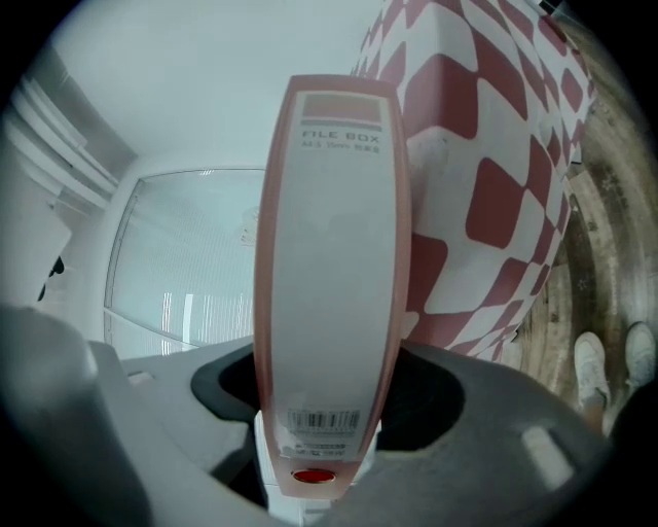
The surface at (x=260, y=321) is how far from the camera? 7.8 cm
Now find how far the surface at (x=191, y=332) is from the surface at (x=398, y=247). 102.2 cm
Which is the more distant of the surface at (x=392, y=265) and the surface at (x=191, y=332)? the surface at (x=191, y=332)
